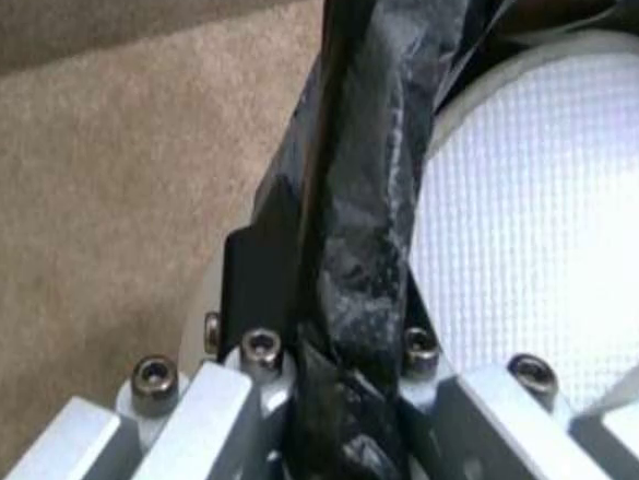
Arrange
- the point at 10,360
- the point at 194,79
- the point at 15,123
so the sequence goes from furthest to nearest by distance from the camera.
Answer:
the point at 194,79, the point at 15,123, the point at 10,360

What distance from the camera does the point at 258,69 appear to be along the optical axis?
1.907 ft

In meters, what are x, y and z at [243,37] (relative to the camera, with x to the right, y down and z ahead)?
(-0.084, -0.167, 0.581)

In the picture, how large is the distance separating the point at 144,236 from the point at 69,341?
0.094 metres

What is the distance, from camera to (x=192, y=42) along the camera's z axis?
0.544 metres

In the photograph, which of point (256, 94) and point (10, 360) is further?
point (256, 94)

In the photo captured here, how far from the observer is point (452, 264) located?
198 mm

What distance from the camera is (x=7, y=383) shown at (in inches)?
14.62

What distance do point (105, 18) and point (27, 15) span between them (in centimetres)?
7.1

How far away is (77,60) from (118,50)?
4.1 cm

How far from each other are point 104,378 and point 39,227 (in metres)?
0.106

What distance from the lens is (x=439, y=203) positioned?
204mm

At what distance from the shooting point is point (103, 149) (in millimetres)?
460

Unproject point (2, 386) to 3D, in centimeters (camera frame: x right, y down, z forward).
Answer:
(-23.1, 8.1, 36.9)

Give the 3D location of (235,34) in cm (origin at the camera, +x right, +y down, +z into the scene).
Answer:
(-9.2, -16.9, 57.7)

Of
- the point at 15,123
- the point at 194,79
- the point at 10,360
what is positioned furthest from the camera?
the point at 194,79

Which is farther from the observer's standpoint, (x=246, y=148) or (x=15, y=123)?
(x=246, y=148)

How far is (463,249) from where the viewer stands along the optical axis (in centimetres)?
19.9

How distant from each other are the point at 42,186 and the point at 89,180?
39 millimetres

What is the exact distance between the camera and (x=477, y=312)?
0.193 metres

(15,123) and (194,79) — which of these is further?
(194,79)

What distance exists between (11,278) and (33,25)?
18.1 centimetres

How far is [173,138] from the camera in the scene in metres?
0.501
